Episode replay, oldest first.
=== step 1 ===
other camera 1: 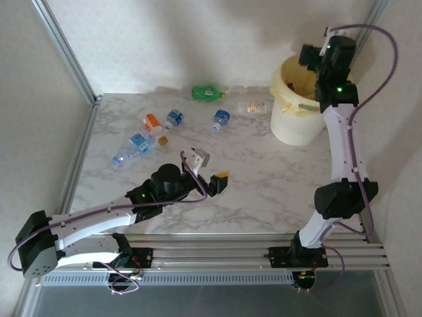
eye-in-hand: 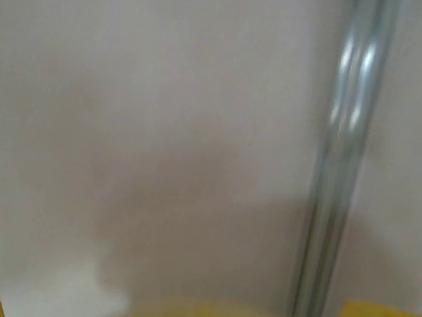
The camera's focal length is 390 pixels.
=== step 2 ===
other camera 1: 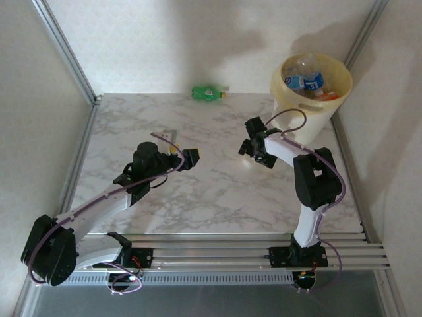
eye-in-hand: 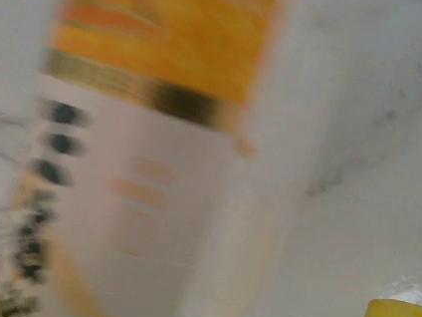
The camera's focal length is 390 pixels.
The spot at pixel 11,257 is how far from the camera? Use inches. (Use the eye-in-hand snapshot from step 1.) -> 14.8 inches
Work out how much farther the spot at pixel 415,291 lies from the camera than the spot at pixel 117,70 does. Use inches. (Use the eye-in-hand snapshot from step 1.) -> 2.3 inches
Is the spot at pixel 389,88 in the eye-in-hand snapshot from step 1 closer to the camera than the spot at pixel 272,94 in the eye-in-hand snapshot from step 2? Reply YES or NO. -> NO
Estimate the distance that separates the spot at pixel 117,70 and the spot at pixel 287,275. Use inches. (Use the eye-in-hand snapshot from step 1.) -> 14.0 inches
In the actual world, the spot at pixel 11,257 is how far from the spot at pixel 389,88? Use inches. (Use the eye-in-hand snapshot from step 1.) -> 16.0 inches
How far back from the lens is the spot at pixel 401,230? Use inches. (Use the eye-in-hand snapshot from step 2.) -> 4.6 inches
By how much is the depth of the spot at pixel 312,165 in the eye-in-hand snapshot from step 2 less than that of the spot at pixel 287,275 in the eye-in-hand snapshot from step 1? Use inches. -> 16.3 inches
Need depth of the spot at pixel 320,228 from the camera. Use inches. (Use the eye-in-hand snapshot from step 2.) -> 4.6 inches
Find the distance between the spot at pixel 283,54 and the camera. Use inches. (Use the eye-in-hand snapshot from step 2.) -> 4.3 inches
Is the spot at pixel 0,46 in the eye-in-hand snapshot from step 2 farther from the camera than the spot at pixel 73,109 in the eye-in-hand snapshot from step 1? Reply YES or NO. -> NO
